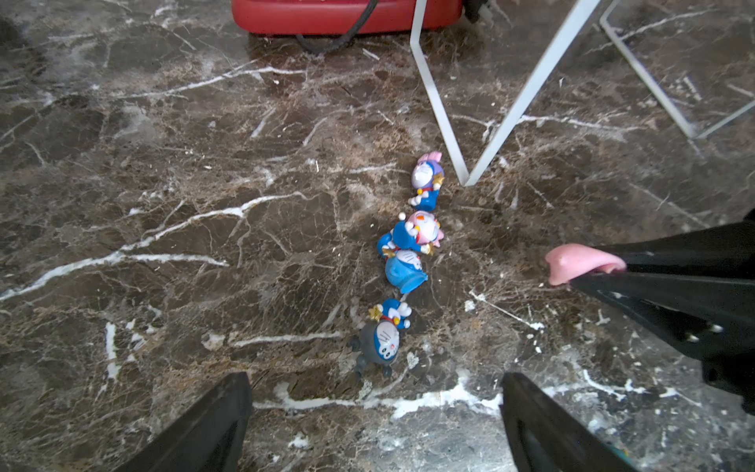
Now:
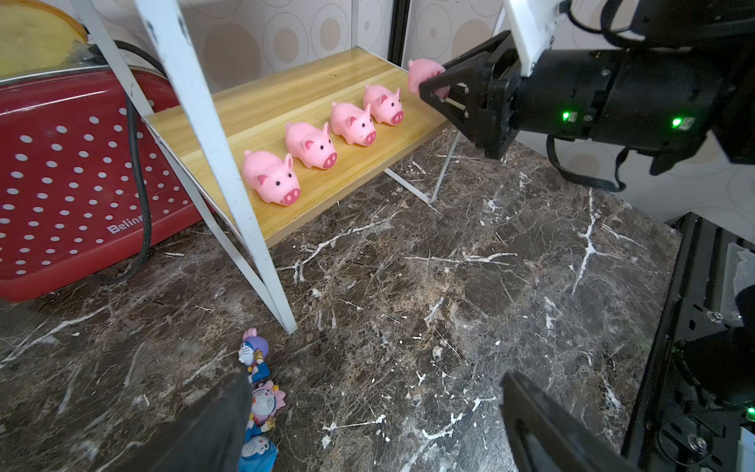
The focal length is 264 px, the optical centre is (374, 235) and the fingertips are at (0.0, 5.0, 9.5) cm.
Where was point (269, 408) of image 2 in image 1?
[432, 235]
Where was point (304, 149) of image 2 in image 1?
out of view
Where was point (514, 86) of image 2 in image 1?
out of view
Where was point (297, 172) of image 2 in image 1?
out of view
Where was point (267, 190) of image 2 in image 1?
out of view
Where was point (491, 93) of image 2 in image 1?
out of view
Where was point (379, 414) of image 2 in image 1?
[537, 321]
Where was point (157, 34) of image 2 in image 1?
out of view
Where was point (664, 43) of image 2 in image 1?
out of view
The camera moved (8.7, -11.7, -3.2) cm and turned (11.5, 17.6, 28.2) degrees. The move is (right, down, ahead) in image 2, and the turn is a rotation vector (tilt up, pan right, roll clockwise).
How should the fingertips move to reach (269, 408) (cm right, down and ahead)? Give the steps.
Match in image 1: (432, 235)
Lens distortion: small, but non-square pixels can throw off triangulation
Estimated depth ≈ 24.8 cm
Right of the camera ≈ -9.8 cm
Down from the camera ≈ 15.2 cm
Offset = (right, down, depth) - fingertips = (-9.8, 15.2, 24.8) - (0.0, 5.0, 9.5) = (-9.8, 10.2, 15.3) cm
Between the fingers? no
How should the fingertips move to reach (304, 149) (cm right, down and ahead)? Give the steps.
Match in image 1: out of view, so can't triangulate
Estimated depth ≈ 21.8 cm
Right of the camera ≈ -5.8 cm
Down from the camera ≈ -6.6 cm
Offset = (right, down, depth) - fingertips = (-5.8, -6.6, 21.8) - (0.0, 5.0, 9.5) = (-5.8, -11.6, 12.3) cm
Between the fingers? no
